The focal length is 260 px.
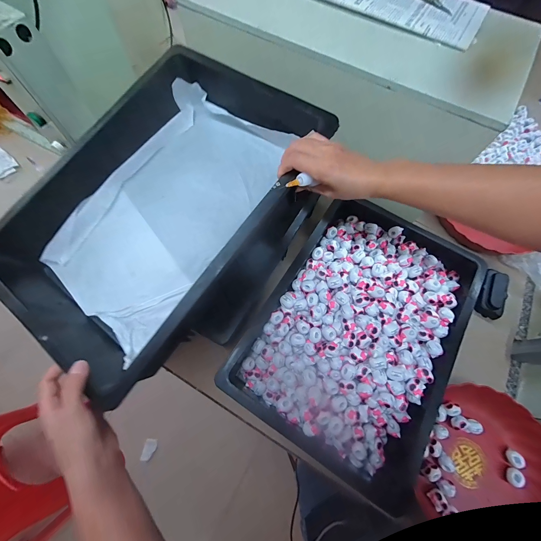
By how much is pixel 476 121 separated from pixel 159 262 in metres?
0.516

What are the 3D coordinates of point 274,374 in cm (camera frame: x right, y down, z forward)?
(0.6, 17.8, 43.9)

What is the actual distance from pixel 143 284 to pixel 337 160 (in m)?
0.334

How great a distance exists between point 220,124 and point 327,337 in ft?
1.350

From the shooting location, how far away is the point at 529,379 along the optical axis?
1.606ft

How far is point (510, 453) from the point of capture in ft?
1.404

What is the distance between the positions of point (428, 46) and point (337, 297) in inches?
17.10

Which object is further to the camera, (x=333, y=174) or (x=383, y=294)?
(x=383, y=294)

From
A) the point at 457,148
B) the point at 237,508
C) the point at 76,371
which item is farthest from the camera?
the point at 237,508

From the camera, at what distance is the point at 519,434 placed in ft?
1.394

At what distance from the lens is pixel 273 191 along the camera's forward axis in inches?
12.62

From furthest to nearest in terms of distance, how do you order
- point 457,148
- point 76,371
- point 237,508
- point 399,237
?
1. point 237,508
2. point 399,237
3. point 457,148
4. point 76,371

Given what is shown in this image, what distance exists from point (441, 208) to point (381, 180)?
6.9cm

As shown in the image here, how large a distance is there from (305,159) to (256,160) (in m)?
0.171

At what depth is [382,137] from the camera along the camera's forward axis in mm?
443

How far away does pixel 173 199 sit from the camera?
44.3 cm

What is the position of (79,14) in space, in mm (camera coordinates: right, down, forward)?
(-385, -516, 517)

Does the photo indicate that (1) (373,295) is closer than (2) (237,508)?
Yes

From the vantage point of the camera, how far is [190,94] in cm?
44.3

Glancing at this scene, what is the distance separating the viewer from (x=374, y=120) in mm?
433

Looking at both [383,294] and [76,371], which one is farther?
[383,294]

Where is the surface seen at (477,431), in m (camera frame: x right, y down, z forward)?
(0.351, 0.273, 0.436)

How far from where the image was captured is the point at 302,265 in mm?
505
